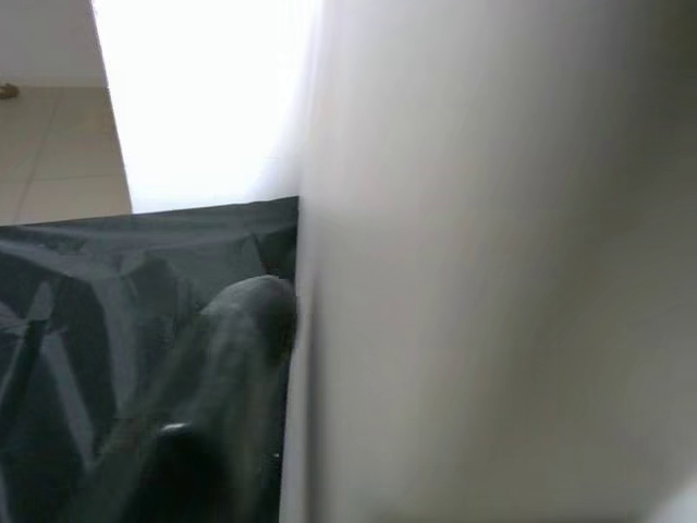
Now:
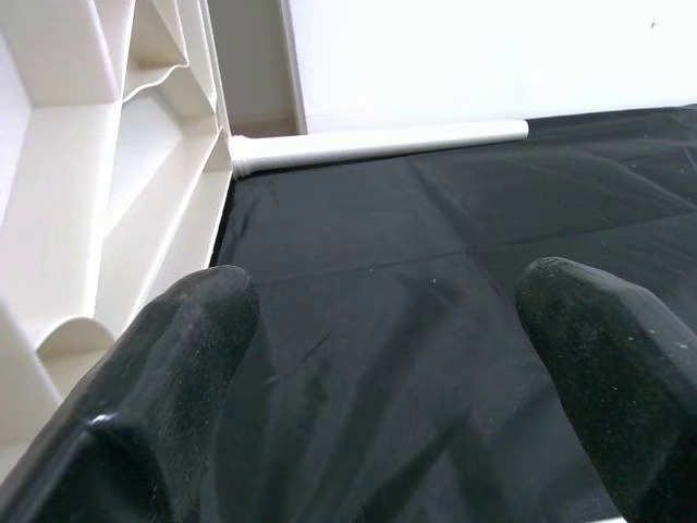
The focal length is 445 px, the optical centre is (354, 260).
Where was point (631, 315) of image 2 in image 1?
on the gripper
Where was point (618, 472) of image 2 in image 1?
on the gripper
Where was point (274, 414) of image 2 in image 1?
out of view
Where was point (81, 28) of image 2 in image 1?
out of view
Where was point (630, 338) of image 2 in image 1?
on the gripper
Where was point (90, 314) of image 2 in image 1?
out of view
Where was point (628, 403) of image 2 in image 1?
on the gripper
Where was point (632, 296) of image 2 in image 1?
on the gripper
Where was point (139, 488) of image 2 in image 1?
on the gripper
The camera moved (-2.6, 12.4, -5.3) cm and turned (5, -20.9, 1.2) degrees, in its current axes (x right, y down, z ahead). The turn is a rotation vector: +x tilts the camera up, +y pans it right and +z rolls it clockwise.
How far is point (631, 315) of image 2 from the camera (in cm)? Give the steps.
In image 1: it moves with the camera, so can't triangulate
Estimated depth ~ 6.8 cm
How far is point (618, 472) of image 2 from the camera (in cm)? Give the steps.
In image 1: it moves with the camera, so can't triangulate
Estimated depth ~ 6.8 cm
